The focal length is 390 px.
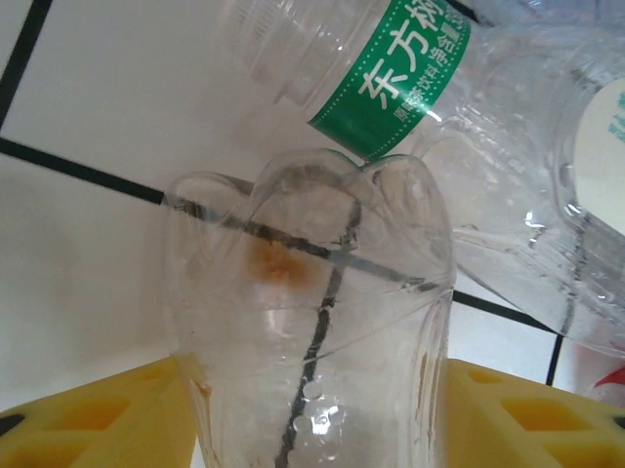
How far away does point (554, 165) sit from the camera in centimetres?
15.2

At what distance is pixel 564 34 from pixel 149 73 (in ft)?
0.52

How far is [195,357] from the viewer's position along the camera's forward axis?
0.09m

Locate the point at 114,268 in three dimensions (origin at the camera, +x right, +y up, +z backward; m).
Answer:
(-0.053, -0.009, -0.104)

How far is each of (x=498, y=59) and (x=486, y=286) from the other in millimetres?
85

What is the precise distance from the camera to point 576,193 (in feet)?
0.51

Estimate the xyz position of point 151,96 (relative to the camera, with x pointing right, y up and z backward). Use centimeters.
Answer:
(-4.4, 3.9, -10.7)

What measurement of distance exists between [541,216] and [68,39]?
0.548 ft

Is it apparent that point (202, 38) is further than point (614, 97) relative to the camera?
No

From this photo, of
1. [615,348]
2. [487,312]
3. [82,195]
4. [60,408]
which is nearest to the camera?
[60,408]

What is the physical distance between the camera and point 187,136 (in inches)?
4.31

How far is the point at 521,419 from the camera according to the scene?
71mm

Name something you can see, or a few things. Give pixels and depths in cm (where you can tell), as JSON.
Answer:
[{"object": "green-labelled bottle", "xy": [391, 68]}, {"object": "white tiles", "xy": [88, 234], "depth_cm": 10.2}, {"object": "clear bottle", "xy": [312, 322]}]

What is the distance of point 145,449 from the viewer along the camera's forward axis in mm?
64

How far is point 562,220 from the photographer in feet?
0.50

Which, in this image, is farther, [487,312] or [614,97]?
[614,97]

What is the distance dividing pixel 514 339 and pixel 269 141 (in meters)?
0.12

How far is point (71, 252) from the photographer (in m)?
0.10
